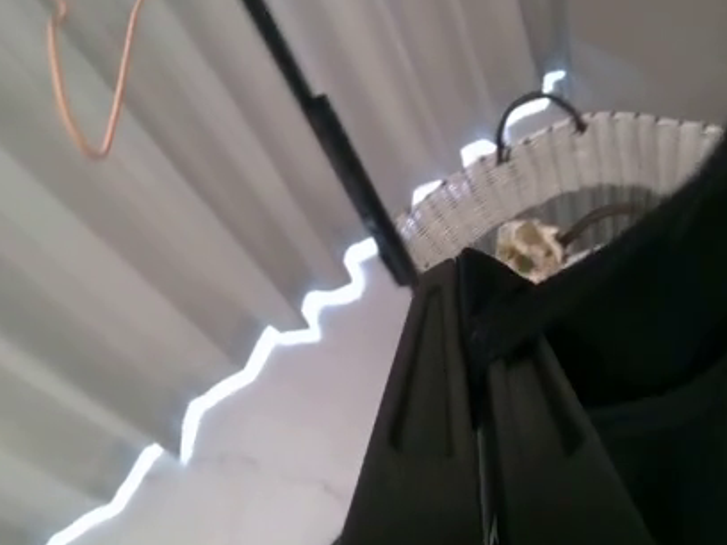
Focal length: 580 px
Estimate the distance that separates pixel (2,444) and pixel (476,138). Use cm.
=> 135.7
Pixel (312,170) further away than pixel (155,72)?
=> Yes
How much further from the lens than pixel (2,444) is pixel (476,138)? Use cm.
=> 48.8
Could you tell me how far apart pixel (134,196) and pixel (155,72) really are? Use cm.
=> 23.8
